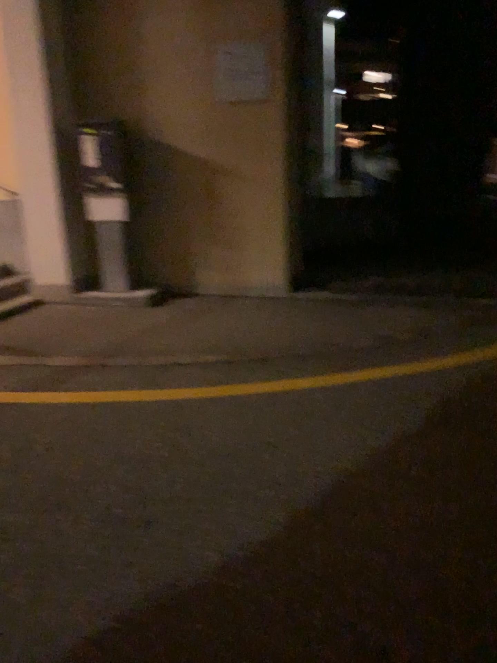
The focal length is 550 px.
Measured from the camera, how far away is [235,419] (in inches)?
126

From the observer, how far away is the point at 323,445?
2.92 m

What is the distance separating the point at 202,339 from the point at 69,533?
2411mm

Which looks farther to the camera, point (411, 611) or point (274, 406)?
point (274, 406)

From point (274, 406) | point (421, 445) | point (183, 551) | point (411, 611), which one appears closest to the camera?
point (411, 611)

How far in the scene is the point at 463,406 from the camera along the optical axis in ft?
11.0

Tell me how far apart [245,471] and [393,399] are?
123cm

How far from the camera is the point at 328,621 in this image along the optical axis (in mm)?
1815

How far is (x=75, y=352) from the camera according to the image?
4207mm

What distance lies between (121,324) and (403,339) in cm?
241

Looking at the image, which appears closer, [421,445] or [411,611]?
[411,611]

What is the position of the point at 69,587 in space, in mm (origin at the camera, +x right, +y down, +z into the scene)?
(-629, 933, 1956)

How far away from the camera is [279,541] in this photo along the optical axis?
2.19m

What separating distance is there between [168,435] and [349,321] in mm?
2407

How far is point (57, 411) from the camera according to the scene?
10.8 ft

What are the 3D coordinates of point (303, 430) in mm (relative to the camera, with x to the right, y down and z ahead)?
(309, 589, 3080)

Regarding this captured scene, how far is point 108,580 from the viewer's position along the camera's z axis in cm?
199

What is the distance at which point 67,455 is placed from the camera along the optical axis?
2807 mm

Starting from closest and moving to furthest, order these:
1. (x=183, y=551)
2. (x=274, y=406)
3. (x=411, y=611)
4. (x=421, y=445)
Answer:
(x=411, y=611) → (x=183, y=551) → (x=421, y=445) → (x=274, y=406)

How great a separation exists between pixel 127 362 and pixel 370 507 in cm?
222

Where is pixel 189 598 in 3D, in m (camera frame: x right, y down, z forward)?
(-0.20, 0.95, 1.91)

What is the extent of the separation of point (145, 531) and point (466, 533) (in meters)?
1.30
